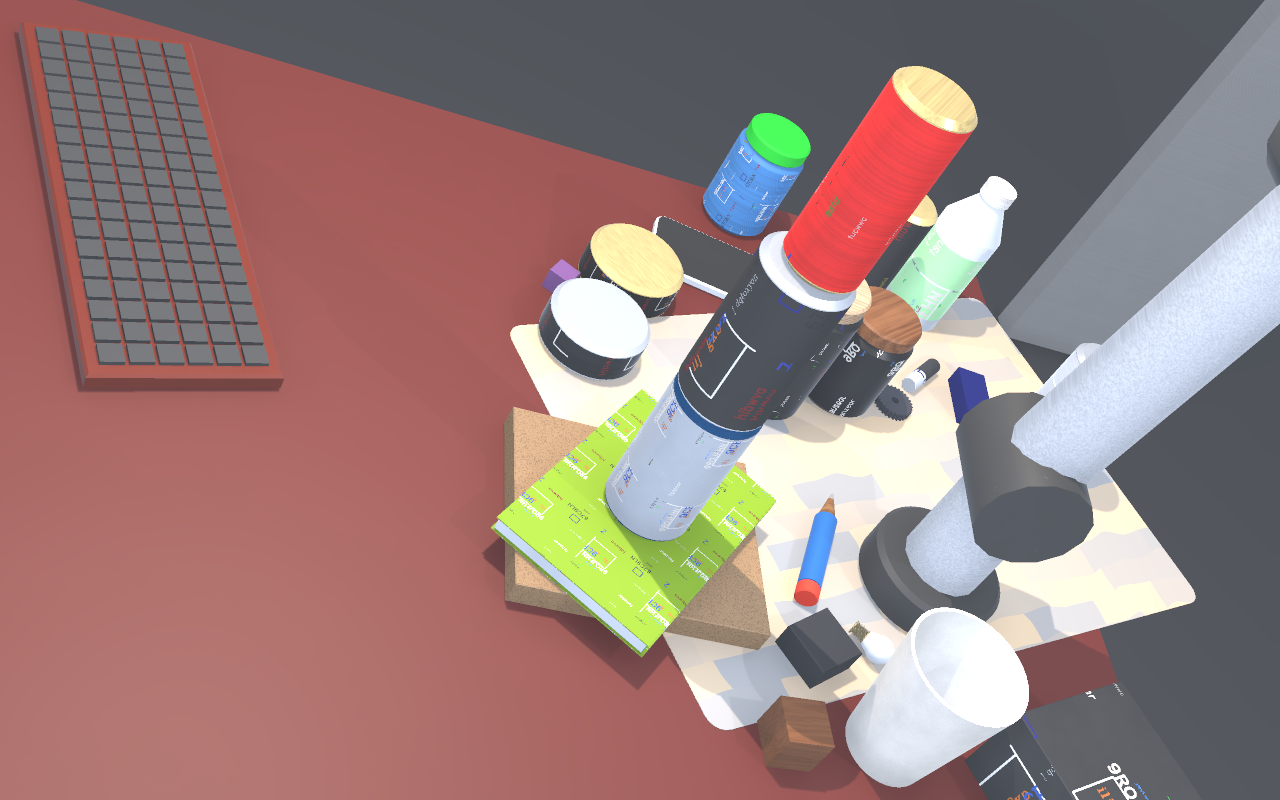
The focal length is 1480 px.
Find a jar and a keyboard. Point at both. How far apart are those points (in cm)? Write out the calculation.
Jar: at (756, 174), depth ≈ 131.6 cm
Keyboard: at (144, 215), depth ≈ 104.7 cm
Difference across the image ≈ 46.1 cm
Depth difference = 131.6 - 104.7 = 26.9 cm
Distance = √(difference across the image² + depth difference²) = √(46.1² + 26.9²) = 53.4 cm
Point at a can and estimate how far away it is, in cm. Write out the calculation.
Location: (594, 329)
Edge pixels: (549, 300), (639, 357)
Span in the image = √((639 - 549)² + (357 - 300)²) = 107 px
Physical span ≈ 8.3 cm
Depth = focal length · physical span / span in the image = 1480 · 8.3 / 107 = 114.8 cm
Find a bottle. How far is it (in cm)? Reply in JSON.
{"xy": [953, 251], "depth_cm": 132.7}
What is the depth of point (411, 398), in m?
1.063
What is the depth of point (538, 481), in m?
1.014
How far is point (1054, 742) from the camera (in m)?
1.009
